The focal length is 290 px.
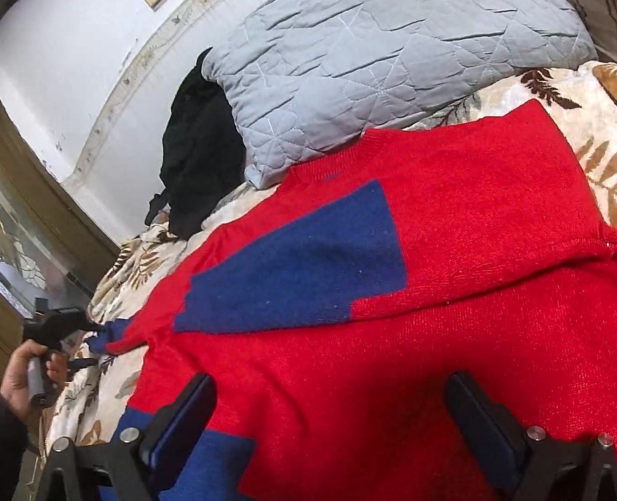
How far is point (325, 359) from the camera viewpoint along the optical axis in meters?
0.138

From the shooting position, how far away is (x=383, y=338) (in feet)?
0.416

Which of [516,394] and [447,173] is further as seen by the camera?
[447,173]

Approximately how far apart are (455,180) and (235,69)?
39.0 centimetres

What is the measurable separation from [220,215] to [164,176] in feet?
0.813

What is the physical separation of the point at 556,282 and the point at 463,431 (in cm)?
7.6

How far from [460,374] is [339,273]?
9.2cm

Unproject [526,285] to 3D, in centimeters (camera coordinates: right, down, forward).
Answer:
(9.6, 1.2, 9.8)

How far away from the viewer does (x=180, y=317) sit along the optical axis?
0.266 metres

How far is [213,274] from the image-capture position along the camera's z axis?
0.277 meters

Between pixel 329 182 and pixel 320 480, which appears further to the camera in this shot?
pixel 329 182

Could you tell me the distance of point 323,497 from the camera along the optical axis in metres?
0.082

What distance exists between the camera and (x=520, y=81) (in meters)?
0.209

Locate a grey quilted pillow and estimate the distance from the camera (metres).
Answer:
(370, 53), 0.275 metres

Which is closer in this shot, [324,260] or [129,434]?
[129,434]

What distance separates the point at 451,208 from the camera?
0.466 feet

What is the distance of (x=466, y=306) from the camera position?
4.46 inches

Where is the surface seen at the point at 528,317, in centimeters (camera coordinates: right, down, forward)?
(8.9, 2.4, 8.7)
